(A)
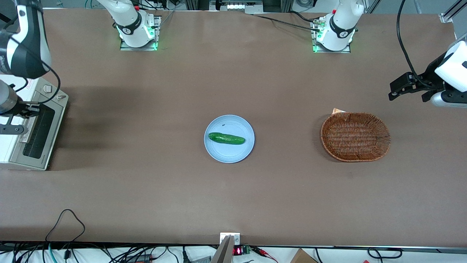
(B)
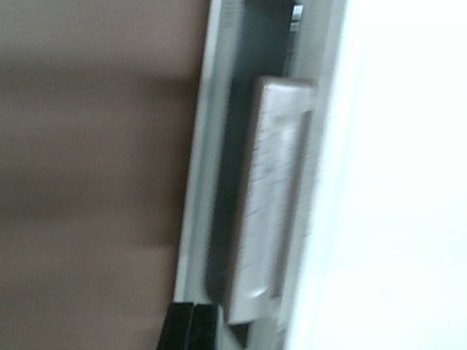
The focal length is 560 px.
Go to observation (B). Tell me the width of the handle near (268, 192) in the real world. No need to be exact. approx. 3 cm
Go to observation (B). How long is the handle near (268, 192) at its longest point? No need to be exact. approx. 14 cm
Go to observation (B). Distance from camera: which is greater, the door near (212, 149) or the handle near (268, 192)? the door
